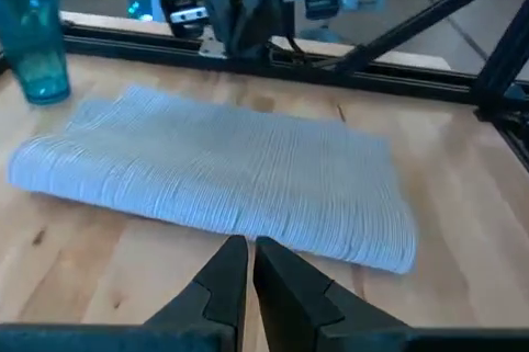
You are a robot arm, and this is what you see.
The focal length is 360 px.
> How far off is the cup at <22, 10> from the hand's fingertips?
0.446m
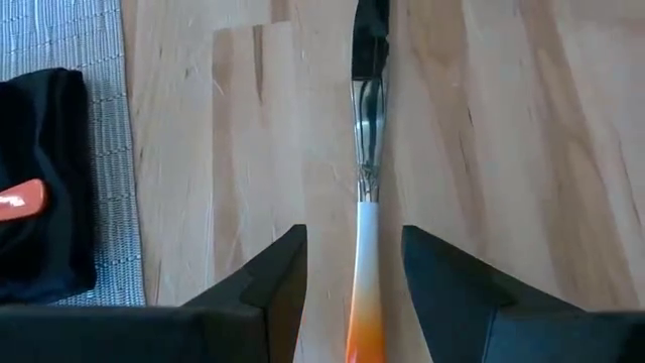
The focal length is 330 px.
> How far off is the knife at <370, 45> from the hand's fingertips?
0.099m
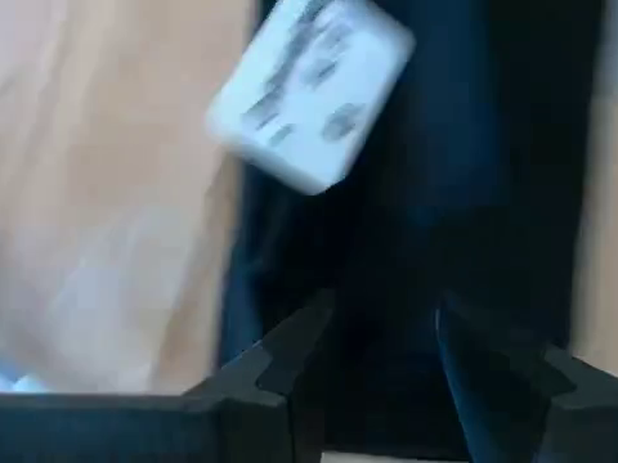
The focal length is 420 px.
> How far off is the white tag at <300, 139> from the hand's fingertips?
0.057m
